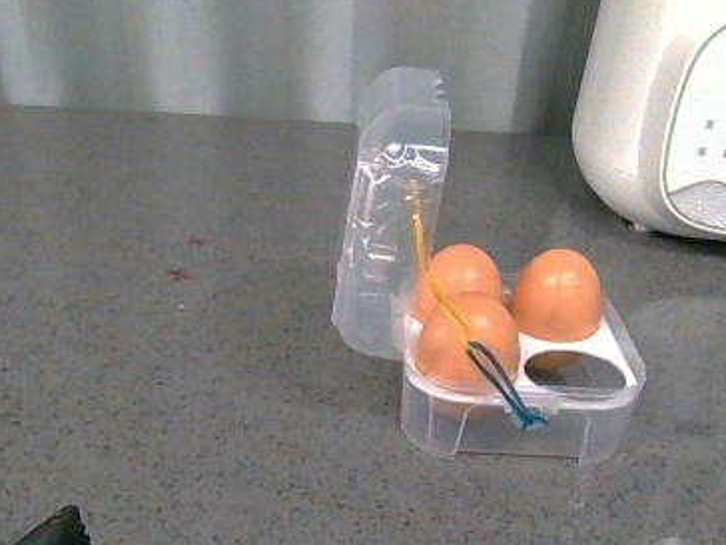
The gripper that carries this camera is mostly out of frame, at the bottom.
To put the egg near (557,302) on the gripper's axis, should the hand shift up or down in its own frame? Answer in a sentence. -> For pointing at the egg near (557,302), the required vertical shift in the tool frame is down.
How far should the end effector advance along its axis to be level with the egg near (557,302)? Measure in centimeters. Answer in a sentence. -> Ignoring sideways offset, the egg near (557,302) is ahead of the fingertips along the approach axis by 23.9 centimeters.
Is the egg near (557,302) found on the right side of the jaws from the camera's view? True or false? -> true
